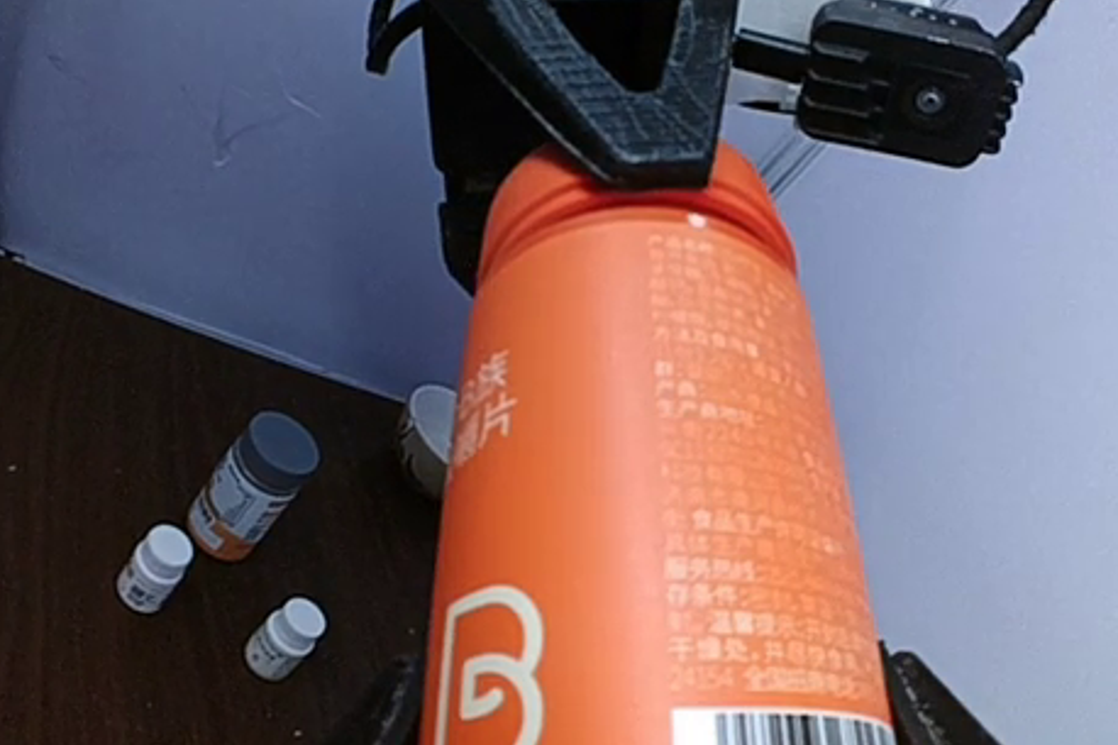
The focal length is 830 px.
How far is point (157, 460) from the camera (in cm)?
51.4
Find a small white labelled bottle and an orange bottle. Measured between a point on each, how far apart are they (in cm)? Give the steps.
Small white labelled bottle: at (291, 633), depth ~ 43.2 cm
Orange bottle: at (655, 653), depth ~ 6.5 cm
Offset across the image ~ 28.6 cm
Depth offset = 43.2 - 6.5 = 36.7 cm
Distance = sqrt(offset across the image**2 + depth offset**2) = sqrt(28.6**2 + 36.7**2) = 46.5 cm
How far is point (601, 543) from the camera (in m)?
0.07
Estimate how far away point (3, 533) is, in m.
0.37
